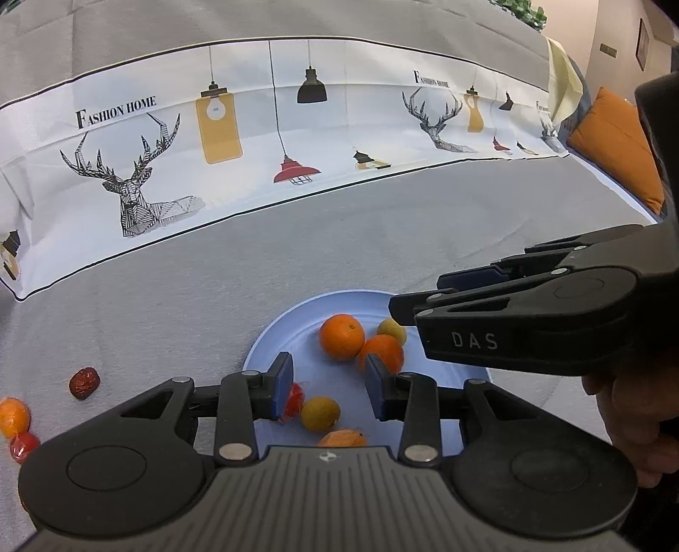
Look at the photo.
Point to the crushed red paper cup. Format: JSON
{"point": null}
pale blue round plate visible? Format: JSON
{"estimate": true}
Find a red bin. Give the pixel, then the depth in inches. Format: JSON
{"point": null, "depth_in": null}
